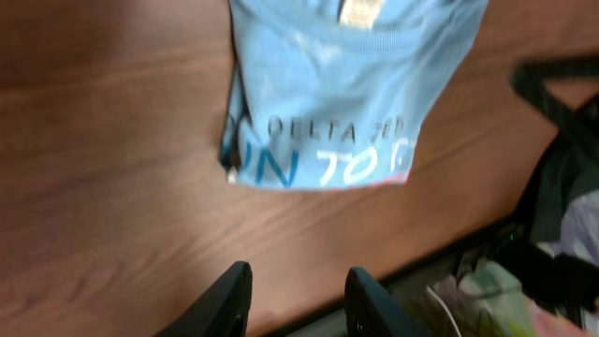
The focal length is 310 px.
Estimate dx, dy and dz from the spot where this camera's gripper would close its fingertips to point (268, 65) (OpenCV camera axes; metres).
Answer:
(-0.022, -0.106, 0.119)

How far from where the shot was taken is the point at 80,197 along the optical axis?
0.748ft

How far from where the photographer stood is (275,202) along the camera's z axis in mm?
309

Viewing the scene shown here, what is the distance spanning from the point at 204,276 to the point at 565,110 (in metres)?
0.326

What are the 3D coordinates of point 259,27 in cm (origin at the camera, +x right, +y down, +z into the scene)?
(-2.7, -9.5, 20.3)

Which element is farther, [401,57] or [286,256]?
[286,256]

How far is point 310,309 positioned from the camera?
42.8 cm

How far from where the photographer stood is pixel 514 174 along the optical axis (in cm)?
48.0

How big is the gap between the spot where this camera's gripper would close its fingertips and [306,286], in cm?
32.7

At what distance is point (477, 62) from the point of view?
32.8 cm

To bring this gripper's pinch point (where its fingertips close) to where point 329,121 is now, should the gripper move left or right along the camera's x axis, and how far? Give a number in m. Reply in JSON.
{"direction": "right", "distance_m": 0.024}

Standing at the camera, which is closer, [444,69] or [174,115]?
[174,115]

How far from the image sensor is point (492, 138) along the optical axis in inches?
16.06

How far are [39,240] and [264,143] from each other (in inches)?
7.38

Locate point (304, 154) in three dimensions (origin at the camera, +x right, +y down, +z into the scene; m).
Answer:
(0.003, -0.011, 0.241)

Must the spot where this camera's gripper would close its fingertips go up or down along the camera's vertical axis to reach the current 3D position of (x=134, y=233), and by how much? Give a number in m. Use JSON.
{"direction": "down", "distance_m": 0.022}

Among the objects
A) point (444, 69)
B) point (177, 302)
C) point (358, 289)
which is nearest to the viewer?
point (358, 289)

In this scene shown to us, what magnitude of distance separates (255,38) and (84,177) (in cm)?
16.0

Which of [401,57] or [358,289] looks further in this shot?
[401,57]

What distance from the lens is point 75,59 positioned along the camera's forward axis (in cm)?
18.7

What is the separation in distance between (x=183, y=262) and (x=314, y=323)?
8.61 inches

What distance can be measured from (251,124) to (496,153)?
376 millimetres

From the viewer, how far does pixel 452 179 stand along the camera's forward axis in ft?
1.366

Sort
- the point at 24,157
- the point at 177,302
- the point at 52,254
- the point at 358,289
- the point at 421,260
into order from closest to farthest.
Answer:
the point at 358,289
the point at 24,157
the point at 52,254
the point at 177,302
the point at 421,260

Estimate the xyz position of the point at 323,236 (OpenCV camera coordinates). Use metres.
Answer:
(0.027, 0.080, 0.363)

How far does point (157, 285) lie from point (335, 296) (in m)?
0.247

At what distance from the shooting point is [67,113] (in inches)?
7.84
